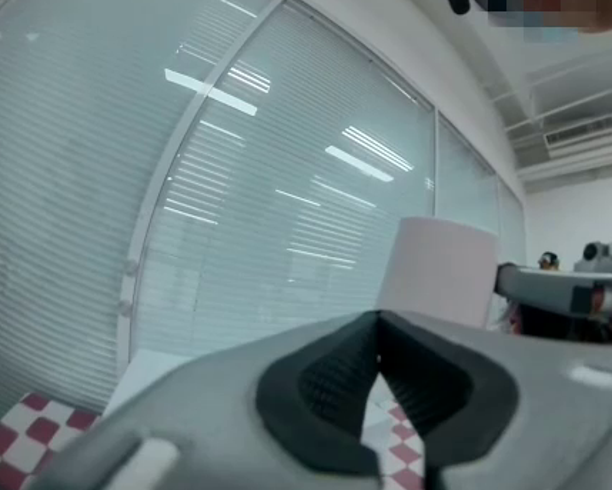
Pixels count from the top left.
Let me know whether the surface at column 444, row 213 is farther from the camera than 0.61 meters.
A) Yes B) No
A

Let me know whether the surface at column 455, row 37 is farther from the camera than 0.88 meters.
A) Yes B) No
A

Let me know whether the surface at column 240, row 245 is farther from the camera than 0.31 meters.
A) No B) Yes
B

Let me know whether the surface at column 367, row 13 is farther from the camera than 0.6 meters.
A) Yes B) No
A

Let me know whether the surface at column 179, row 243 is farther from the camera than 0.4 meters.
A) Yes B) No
A

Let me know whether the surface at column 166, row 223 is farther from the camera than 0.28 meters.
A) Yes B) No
A

